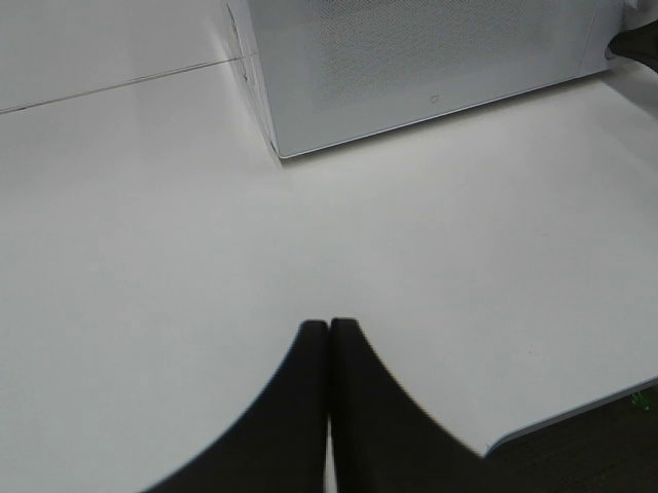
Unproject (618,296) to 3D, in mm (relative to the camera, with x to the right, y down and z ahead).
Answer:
(225, 56, 396)

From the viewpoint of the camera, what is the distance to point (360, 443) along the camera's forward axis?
0.07 m

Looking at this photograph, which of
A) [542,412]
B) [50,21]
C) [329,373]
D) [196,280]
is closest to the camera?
[329,373]

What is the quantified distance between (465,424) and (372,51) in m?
0.31

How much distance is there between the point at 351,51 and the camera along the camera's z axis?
1.455 feet

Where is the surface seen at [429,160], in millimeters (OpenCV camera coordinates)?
(104, -64, 516)

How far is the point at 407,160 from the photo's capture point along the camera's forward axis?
0.52 metres

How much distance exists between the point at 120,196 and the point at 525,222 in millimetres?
394

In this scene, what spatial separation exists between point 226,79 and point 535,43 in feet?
1.19

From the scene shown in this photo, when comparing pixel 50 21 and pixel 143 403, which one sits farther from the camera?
pixel 50 21

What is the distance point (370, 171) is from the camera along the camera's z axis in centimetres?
51.3

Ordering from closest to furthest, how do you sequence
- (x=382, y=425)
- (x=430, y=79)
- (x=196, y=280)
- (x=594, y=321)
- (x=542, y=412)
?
(x=382, y=425) → (x=542, y=412) → (x=594, y=321) → (x=196, y=280) → (x=430, y=79)

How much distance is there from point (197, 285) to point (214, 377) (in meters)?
0.09

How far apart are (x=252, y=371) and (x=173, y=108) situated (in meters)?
0.37

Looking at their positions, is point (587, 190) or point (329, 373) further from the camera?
point (587, 190)

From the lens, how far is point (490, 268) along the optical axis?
1.384 feet

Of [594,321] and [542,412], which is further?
[594,321]

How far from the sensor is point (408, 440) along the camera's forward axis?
7.1 cm

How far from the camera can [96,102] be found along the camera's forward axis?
638mm

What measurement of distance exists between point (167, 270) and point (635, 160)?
45.1 centimetres

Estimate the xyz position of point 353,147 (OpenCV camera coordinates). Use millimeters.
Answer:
(28, -82, 539)

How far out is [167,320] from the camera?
1.364 ft

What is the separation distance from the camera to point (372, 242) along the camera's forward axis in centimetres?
45.1
